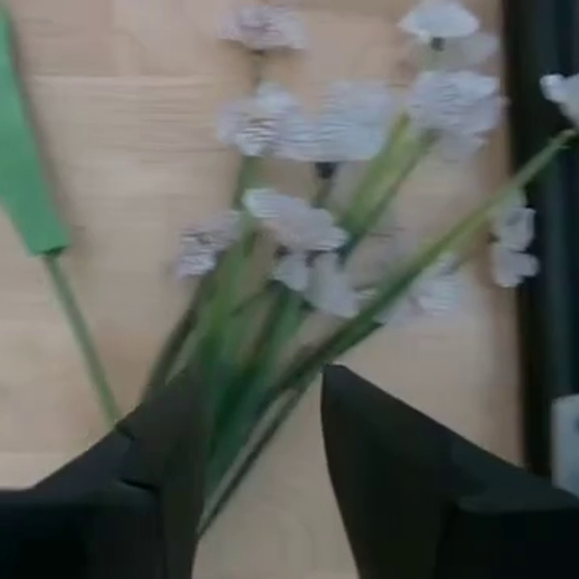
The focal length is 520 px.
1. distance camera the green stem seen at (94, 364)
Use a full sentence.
From where the picture was taken, the green stem seen at (94, 364) is about 0.191 m away.
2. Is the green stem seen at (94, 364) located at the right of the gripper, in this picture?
No.
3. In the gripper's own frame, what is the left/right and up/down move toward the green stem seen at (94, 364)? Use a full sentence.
Aligning the claw with the green stem seen at (94, 364) in the gripper's frame takes 0.056 m left and 0.036 m down.
